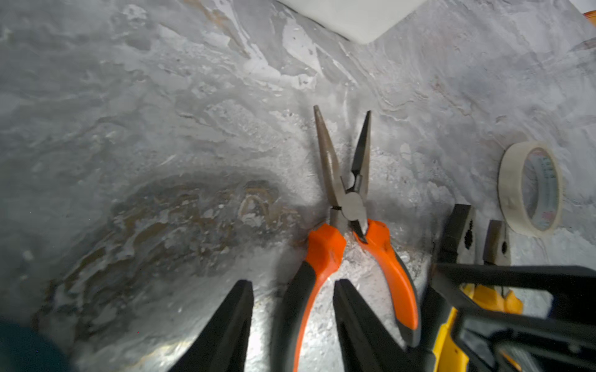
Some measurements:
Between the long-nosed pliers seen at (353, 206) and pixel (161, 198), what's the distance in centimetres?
A straight line from the long-nosed pliers seen at (353, 206) to pixel (161, 198) would be 10.2 cm long.
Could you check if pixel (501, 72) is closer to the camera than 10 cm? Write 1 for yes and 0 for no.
0
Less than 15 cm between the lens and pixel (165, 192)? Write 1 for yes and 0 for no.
1
